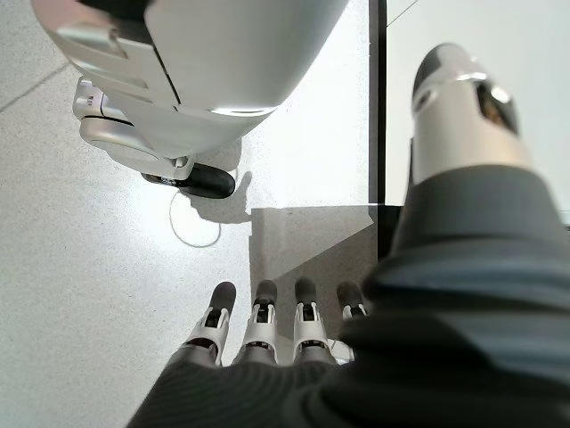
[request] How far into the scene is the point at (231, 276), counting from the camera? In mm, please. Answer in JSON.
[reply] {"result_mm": 627}
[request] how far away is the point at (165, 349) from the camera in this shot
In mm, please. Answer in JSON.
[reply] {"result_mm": 621}
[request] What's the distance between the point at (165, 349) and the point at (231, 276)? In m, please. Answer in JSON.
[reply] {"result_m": 0.219}
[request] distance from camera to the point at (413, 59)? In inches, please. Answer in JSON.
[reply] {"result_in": 21.5}
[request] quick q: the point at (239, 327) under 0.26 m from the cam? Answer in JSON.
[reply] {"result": false}
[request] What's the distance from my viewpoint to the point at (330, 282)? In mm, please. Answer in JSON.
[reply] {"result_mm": 680}
